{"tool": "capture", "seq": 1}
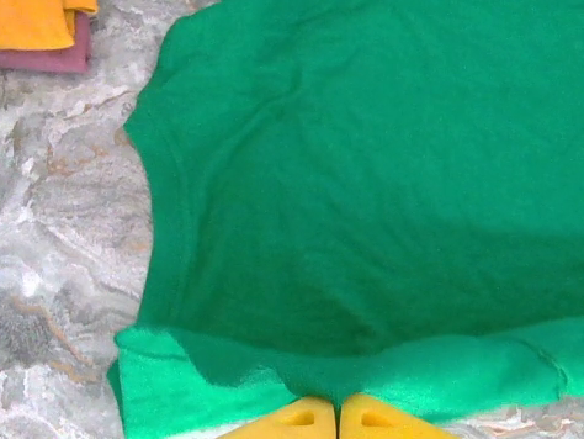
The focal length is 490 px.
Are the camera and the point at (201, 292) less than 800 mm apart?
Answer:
yes
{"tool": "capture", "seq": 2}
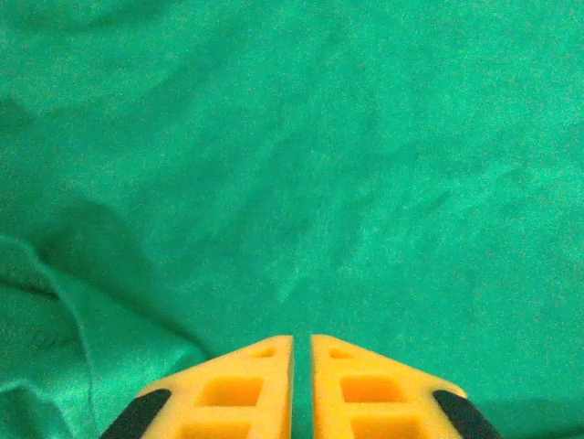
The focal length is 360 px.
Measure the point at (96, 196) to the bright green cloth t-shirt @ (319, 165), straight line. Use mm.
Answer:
approximately 73 mm
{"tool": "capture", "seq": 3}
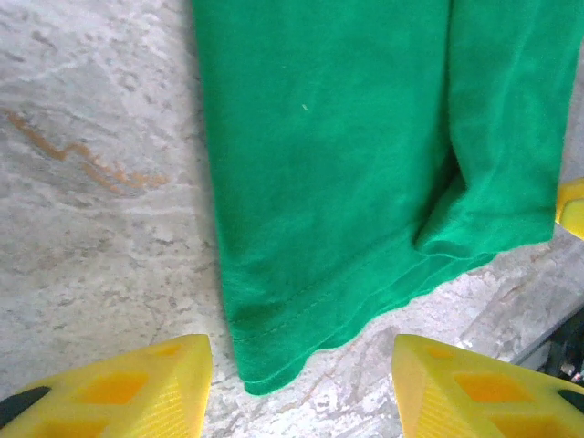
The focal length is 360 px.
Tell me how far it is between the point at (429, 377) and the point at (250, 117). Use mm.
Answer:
approximately 73 mm
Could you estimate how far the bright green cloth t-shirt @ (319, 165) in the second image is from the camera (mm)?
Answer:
approximately 126 mm
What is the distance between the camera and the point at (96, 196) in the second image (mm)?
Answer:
approximately 109 mm
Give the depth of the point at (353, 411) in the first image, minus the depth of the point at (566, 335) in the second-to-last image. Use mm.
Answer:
-77 mm
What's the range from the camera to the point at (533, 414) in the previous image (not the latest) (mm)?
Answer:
approximately 155 mm
